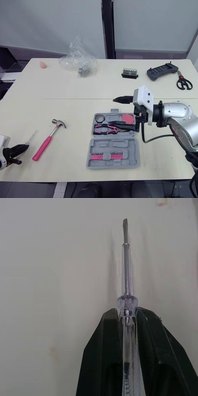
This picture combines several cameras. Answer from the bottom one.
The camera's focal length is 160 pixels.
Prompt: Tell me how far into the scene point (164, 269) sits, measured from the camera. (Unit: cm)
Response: 12.0cm.

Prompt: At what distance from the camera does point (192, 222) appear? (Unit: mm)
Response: 131mm.

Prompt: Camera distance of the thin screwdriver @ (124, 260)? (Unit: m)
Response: 0.122m.

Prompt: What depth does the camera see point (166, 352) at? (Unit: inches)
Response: 2.3in.

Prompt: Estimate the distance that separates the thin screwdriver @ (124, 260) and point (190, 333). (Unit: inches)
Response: 2.7in.

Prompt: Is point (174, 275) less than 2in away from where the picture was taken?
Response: No.

